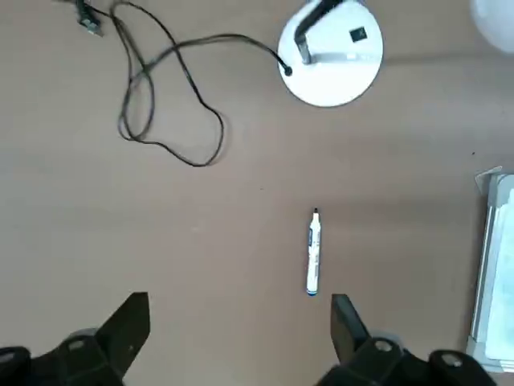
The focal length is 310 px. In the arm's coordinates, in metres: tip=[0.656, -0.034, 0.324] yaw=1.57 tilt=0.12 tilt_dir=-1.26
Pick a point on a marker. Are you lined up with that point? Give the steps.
Marker: at (312, 253)
Going straight down, the gripper lands at: (280, 196)
Offset right in the image ≈ 0.050 m
Offset up in the image ≈ -0.085 m
Image right, in the arm's axes = (cos(yaw), sin(yaw)) = (cos(1.57), sin(1.57)) = (0.001, 1.000)
Image up, in the arm's axes = (-sin(yaw), cos(yaw)) = (-1.000, 0.001)
Move = offset right × image right + offset up × image up = 0.050 × (0.001, 1.000) + (-0.085) × (-1.000, 0.001) = (0.085, 0.050) m
New position = tip + move = (0.656, -0.034) + (0.085, 0.050) = (0.741, 0.016) m
Length of the move = √(0.085² + 0.050²) = 0.099 m
Lined up (within 0.02 m)? 0.099 ≥ 0.02, so no
